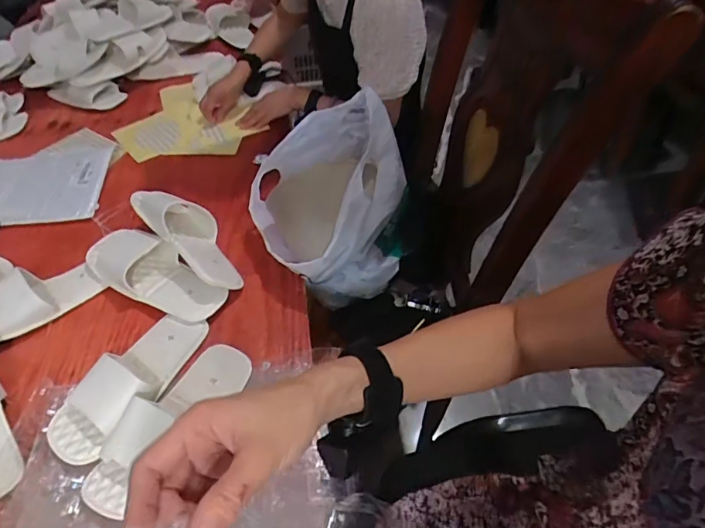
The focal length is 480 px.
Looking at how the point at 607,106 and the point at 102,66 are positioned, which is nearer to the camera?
the point at 607,106

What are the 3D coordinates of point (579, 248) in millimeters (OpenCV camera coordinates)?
(673, -47, 1487)

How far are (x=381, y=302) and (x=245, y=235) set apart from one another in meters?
0.27

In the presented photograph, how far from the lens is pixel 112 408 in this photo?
588 mm

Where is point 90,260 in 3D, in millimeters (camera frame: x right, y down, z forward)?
(-454, -6, 809)

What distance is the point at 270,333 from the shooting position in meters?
0.72

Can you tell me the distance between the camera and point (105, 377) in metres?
0.61

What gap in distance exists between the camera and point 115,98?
4.269 ft

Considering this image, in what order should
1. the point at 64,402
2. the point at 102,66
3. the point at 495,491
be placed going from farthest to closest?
the point at 102,66, the point at 64,402, the point at 495,491

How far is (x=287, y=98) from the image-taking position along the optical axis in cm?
110.6

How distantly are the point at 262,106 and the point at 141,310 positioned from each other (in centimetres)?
60.1

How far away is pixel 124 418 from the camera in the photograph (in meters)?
0.57

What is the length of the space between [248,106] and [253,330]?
0.66 meters

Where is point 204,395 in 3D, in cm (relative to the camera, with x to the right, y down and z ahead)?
(-20.0, 17.8, 63.8)

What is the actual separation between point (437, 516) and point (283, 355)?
0.28 meters

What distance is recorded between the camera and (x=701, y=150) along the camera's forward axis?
4.286 ft

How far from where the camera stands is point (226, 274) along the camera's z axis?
77.3 centimetres

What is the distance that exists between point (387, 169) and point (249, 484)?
629 mm

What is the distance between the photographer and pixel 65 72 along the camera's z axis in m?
1.29

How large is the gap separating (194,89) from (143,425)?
104.2 cm

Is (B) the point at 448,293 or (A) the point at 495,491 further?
(B) the point at 448,293

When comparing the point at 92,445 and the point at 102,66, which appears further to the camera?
the point at 102,66

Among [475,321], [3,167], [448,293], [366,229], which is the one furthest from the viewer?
[3,167]
